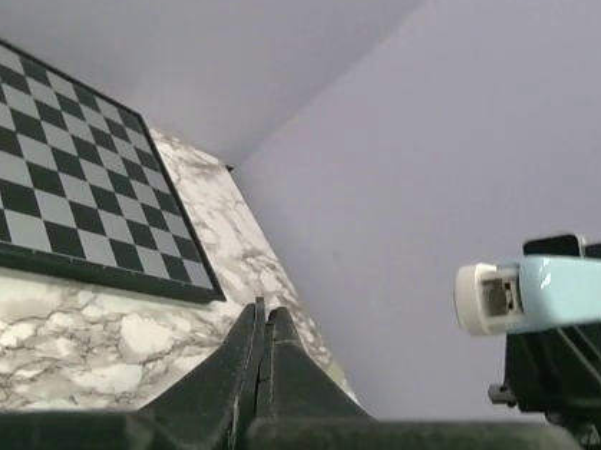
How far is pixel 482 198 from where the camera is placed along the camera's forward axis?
83.6 cm

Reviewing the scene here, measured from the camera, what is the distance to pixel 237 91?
895mm

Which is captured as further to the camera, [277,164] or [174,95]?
[277,164]

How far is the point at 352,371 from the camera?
2.871ft

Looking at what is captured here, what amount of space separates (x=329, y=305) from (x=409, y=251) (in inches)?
6.24

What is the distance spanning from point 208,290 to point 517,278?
1.462 ft

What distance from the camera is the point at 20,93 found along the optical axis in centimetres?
57.3

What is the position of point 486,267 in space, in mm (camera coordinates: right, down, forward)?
(74, 17, 222)

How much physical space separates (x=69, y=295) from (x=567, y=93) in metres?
0.711

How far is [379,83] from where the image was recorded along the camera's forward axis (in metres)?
0.953

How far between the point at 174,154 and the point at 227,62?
157 mm

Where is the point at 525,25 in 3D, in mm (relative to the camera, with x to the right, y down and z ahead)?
(337, -299, 856)

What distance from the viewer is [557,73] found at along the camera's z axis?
2.692 ft

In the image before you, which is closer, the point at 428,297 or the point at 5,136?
the point at 5,136

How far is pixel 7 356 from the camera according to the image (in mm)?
381

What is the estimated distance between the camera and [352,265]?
2.996 feet

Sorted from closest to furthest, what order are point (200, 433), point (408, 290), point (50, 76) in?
point (200, 433) → point (50, 76) → point (408, 290)

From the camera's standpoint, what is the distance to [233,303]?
2.284ft

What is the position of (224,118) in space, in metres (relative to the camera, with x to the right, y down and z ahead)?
(-0.125, -0.175, 0.930)

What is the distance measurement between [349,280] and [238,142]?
0.315 m

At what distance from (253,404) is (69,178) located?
0.516 m

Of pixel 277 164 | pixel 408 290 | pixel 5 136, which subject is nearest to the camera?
pixel 5 136

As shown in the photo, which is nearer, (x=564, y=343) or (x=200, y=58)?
(x=564, y=343)
